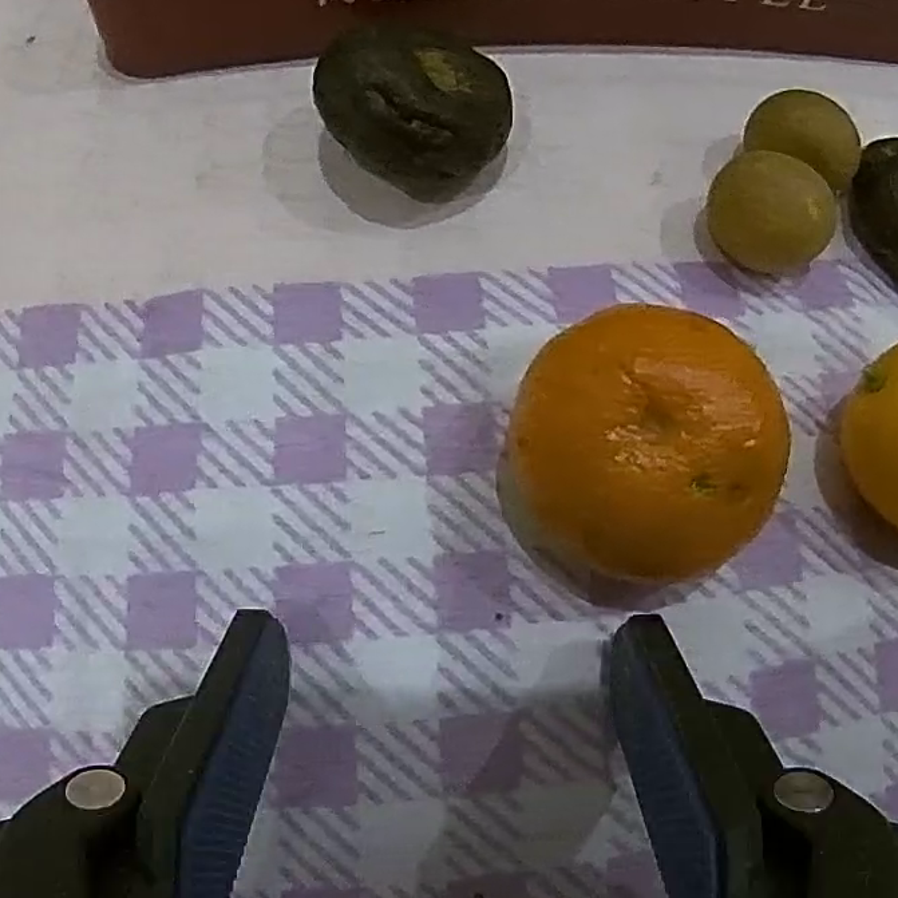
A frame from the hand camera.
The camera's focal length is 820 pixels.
Input: Does the orange @ (652, 424) stretch wider than 3 cm? Return a boolean.
Output: true
Input: Let me know the depth of the orange @ (652, 424). In cm, please. Digits only.
Output: 10.8
